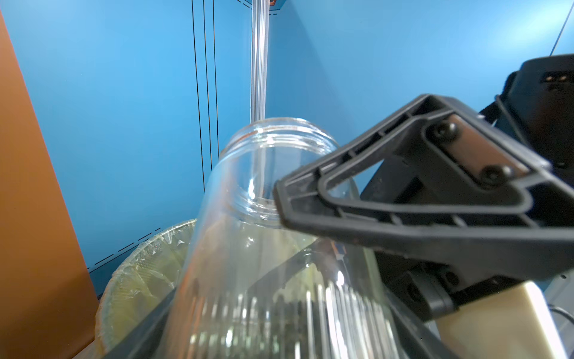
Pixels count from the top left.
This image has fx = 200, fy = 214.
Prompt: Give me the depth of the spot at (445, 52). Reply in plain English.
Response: In camera coordinates, the spot at (445, 52) has a depth of 51.8 centimetres.

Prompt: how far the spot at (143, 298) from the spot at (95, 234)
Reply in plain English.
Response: The segment joining the spot at (143, 298) and the spot at (95, 234) has a length of 23.5 centimetres.

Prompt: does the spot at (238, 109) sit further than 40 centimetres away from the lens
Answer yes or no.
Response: Yes.

